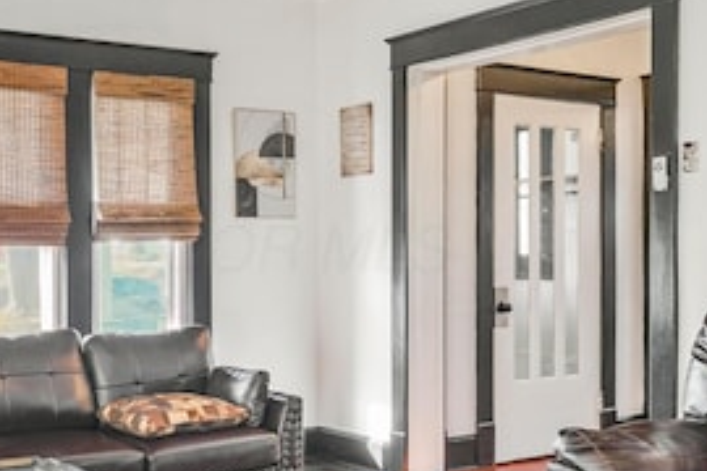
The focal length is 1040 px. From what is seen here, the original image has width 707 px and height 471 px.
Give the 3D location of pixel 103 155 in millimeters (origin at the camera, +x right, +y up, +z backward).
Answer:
(-1357, 433, -5554)

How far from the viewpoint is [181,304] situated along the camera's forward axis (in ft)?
19.3

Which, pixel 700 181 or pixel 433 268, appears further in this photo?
pixel 433 268

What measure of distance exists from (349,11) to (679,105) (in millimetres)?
2447

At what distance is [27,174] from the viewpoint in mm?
5310

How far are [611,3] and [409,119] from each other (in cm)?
145

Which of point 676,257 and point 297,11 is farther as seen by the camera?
point 297,11

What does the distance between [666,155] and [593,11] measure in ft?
2.47

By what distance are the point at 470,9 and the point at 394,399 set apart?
7.05 feet

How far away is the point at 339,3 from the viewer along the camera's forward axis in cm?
627

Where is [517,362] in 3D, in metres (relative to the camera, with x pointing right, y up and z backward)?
(0.97, -0.76, -6.28)

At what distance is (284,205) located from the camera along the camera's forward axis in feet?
20.6

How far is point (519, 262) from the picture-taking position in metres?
6.28

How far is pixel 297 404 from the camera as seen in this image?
15.2 ft

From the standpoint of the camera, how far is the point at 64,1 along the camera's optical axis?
216 inches

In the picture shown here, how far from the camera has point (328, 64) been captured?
250 inches

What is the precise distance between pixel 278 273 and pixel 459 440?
4.74 feet

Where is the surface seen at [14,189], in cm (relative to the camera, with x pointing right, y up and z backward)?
(-175, 24, -527)

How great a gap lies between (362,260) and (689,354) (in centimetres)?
229

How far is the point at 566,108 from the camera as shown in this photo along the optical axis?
649 cm
